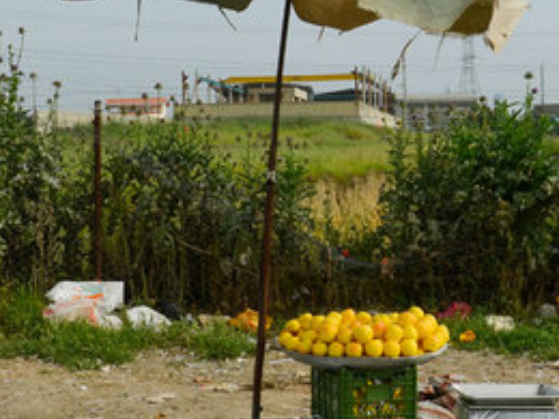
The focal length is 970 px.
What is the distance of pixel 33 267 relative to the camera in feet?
29.5

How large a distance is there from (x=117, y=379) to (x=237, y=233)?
2.21 meters

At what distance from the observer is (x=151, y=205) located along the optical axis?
904 cm

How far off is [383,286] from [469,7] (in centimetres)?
456

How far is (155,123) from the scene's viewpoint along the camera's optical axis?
31.3 feet

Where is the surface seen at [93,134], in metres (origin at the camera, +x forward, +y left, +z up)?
(9.25, 1.71, 0.70)

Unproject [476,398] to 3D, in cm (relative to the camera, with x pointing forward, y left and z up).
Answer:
(459, -94, -90)

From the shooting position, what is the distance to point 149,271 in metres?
9.21

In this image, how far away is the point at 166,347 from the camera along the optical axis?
7.95 m

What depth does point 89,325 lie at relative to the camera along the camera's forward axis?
818 centimetres

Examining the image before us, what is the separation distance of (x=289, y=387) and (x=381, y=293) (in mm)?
2376

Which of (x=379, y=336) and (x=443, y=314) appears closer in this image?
(x=379, y=336)

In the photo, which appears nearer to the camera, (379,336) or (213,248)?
(379,336)

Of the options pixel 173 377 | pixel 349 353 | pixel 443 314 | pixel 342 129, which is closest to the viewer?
pixel 349 353

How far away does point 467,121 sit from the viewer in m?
9.34

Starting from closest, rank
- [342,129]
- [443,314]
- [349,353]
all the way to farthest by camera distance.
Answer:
[349,353], [443,314], [342,129]

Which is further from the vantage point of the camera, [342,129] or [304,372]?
[342,129]

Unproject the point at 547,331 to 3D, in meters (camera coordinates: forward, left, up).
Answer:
(7.98, -2.24, -1.03)

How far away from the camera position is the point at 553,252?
885cm

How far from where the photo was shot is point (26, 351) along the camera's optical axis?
7.70 meters

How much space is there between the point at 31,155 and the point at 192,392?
3.21m

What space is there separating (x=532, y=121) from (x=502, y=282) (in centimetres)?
152

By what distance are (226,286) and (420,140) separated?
89.3 inches
